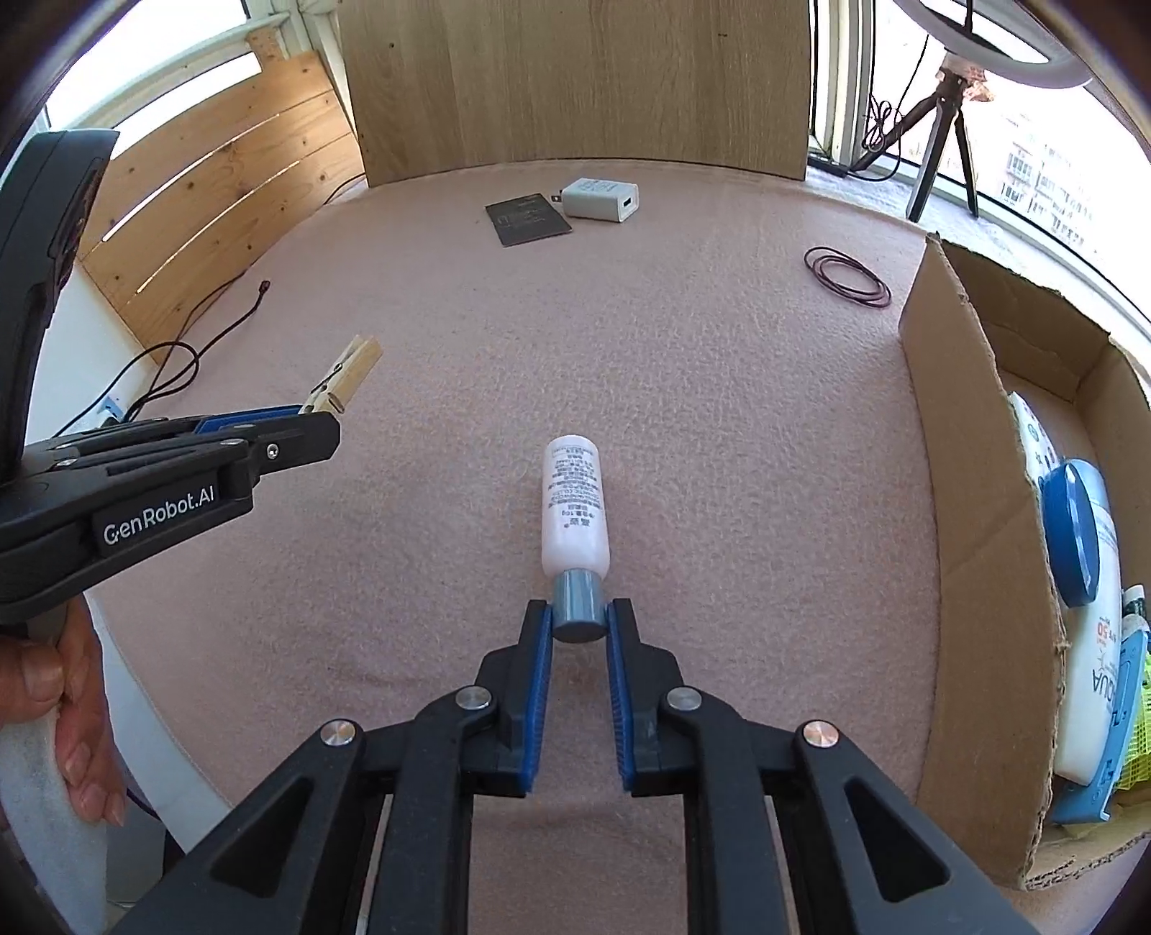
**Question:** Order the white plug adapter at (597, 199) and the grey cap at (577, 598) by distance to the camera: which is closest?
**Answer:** The grey cap

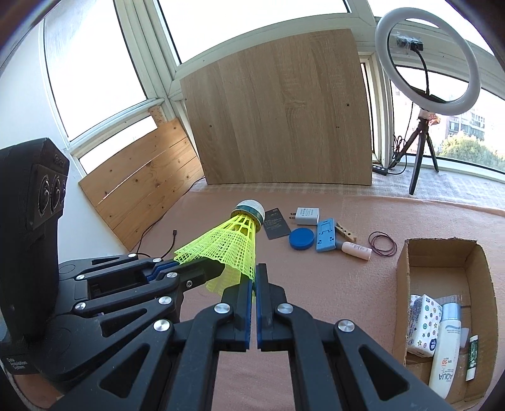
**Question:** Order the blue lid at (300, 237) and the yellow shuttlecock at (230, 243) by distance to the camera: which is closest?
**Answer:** The yellow shuttlecock

